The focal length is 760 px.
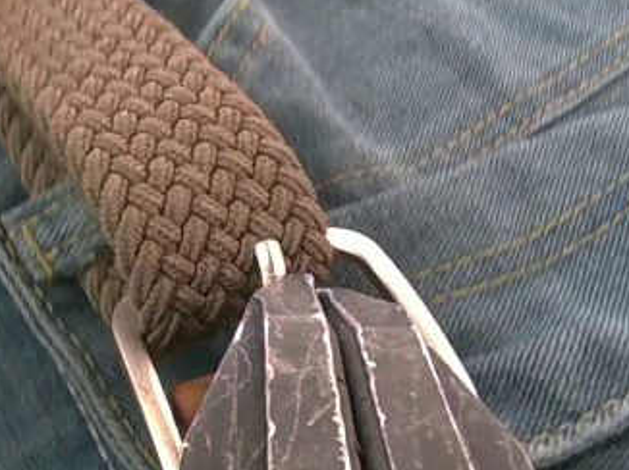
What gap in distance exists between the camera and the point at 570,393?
4.97 inches

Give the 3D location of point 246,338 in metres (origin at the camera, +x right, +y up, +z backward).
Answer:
(-0.007, -0.011, -0.081)

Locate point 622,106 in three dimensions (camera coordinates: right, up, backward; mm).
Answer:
(71, 30, -177)

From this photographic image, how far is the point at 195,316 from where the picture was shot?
0.11 metres

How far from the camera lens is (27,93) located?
0.13 meters

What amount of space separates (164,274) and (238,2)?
106mm

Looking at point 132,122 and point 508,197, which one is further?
point 508,197

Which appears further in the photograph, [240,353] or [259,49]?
[259,49]

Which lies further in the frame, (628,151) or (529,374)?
(628,151)

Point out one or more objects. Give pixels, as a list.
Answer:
- silver buckle [392,287]

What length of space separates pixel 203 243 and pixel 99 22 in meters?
0.05

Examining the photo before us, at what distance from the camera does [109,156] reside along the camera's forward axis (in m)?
0.12

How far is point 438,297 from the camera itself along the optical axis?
0.457 ft

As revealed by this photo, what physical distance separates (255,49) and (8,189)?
69 millimetres

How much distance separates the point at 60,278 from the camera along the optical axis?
130 mm

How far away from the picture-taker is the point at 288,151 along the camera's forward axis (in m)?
0.12

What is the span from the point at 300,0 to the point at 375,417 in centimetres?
15.8

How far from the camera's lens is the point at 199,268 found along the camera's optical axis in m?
0.11
